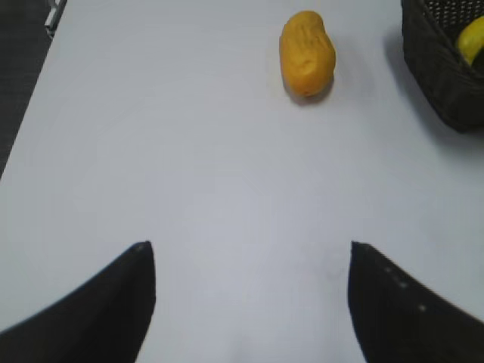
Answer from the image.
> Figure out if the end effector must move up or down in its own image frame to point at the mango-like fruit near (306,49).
Shift up.
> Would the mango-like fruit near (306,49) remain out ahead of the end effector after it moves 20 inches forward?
No
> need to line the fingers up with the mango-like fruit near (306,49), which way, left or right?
For the mango-like fruit near (306,49), it's right.
